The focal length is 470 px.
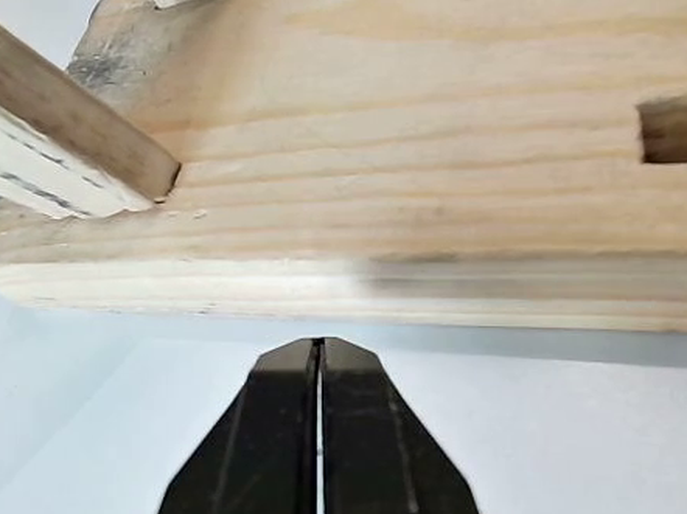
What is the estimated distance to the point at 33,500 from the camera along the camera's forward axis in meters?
0.119

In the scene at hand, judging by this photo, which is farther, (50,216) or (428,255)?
(50,216)

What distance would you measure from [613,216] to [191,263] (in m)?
0.096

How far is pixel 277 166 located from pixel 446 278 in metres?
0.055

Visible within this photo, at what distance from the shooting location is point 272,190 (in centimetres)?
12.6

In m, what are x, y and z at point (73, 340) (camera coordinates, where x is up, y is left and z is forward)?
(-0.027, 0.087, 0.145)

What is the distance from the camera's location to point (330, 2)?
162mm

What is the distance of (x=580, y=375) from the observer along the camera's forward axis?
11.0 cm

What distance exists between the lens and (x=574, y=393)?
108 millimetres

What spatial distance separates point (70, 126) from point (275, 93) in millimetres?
57

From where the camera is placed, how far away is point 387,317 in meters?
0.127

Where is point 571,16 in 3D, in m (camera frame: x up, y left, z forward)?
(0.057, -0.054, 0.126)

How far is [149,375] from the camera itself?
13.0 centimetres

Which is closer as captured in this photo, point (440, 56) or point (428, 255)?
point (428, 255)

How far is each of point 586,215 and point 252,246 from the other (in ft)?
0.241

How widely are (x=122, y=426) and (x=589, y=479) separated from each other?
117 millimetres

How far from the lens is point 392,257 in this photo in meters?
0.105

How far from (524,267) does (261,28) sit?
12.0 cm

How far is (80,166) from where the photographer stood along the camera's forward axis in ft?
0.386

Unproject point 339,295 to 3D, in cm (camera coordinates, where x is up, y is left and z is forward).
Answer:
(-1.0, 0.1, 12.2)
